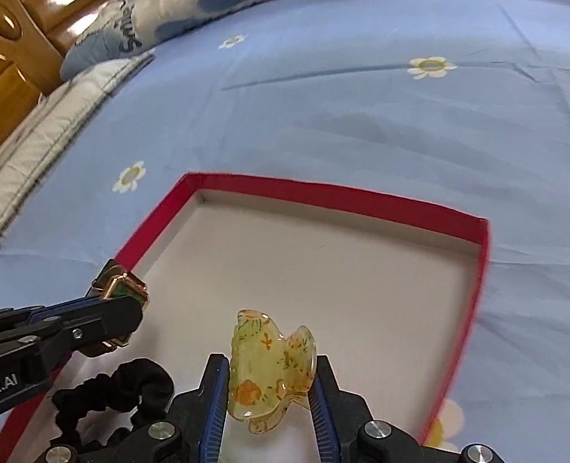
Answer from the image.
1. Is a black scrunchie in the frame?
yes
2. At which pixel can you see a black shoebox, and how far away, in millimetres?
not in this picture
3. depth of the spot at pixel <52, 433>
164 mm
